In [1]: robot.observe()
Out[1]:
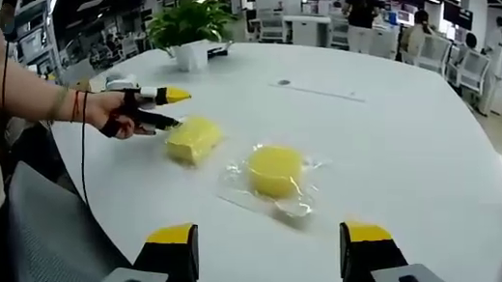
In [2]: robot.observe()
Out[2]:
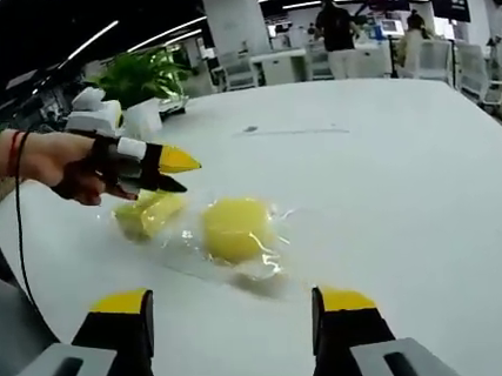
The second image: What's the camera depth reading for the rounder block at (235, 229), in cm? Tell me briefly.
26.5 cm.
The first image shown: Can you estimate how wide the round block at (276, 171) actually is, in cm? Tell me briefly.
Approximately 8.1 cm.
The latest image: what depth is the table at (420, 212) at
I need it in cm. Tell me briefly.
Close to 24.5 cm.
